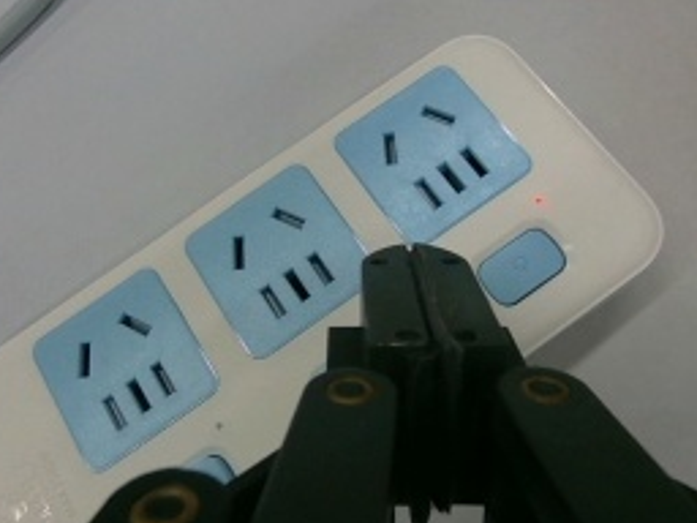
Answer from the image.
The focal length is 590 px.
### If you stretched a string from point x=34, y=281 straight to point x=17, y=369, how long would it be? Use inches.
Best guess: 2 inches.

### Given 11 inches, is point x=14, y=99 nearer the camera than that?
yes

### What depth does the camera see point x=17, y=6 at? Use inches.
About 8 inches from the camera.

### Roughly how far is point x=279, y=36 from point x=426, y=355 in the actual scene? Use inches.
My estimate is 5 inches.

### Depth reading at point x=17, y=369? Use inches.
I'd estimate 5 inches.

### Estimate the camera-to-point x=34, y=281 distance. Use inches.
It's roughly 7 inches from the lens.

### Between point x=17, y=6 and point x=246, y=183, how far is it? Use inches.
Just about 5 inches.

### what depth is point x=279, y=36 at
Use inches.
Looks like 7 inches.

